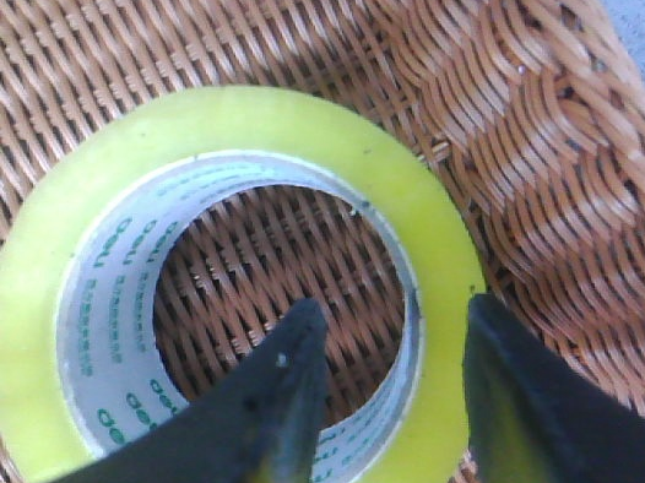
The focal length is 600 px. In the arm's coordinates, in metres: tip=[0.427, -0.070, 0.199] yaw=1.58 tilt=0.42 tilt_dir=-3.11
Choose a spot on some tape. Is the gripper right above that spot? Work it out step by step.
Tape: at (86, 386)
Going straight down, the gripper lands at: (386, 319)
Offset right in the picture ≈ -0.067 m
Offset up in the picture ≈ -0.010 m
Picture right, in the arm's axes = (cos(yaw), sin(yaw)) = (cos(1.58), sin(1.58)) = (-0.009, 1.000)
Picture up, in the arm's axes = (-sin(yaw), cos(yaw)) = (-1.000, -0.009)
Move = offset right · picture right + offset up · picture up = -0.067 · (-0.009, 1.000) + (-0.010) · (-1.000, -0.009) = (0.011, -0.067) m
Target = tip + move = (0.427, -0.070) + (0.011, -0.067) = (0.438, -0.137) m
Distance to move = √(0.011² + (-0.067)²) = 0.068 m
Lined up (within 0.02 m)? 0.068 ≥ 0.02, so no
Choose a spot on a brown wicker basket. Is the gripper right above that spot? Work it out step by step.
Brown wicker basket: at (467, 38)
Going straight down, the gripper lands at: (386, 319)
Offset right in the picture ≈ 0.019 m
Offset up in the picture ≈ 0.079 m
Picture right, in the arm's axes = (cos(yaw), sin(yaw)) = (cos(1.58), sin(1.58)) = (-0.009, 1.000)
Picture up, in the arm's axes = (-sin(yaw), cos(yaw)) = (-1.000, -0.009)
Move = offset right · picture right + offset up · picture up = 0.019 · (-0.009, 1.000) + 0.079 · (-1.000, -0.009) = (-0.079, 0.018) m
Target = tip + move = (0.427, -0.070) + (-0.079, 0.018) = (0.348, -0.052) m
Distance to move = √((-0.079)² + 0.018²) = 0.081 m
Lined up (within 0.02 m)? 0.081 ≥ 0.02, so no
